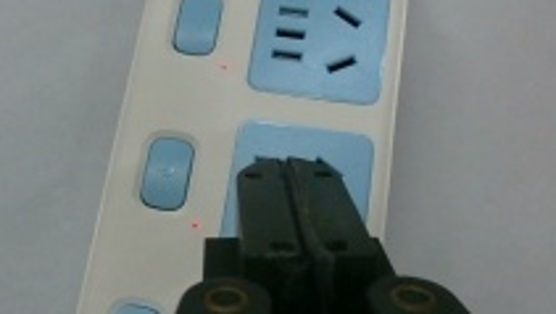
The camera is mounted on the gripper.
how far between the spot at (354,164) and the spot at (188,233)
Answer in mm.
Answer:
45mm.
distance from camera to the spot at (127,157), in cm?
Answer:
14.5cm.
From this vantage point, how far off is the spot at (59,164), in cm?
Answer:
17.4cm.
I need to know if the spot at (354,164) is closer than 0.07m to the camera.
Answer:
No.
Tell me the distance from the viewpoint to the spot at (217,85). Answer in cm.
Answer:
15.0cm.
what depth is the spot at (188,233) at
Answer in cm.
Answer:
13.9cm.
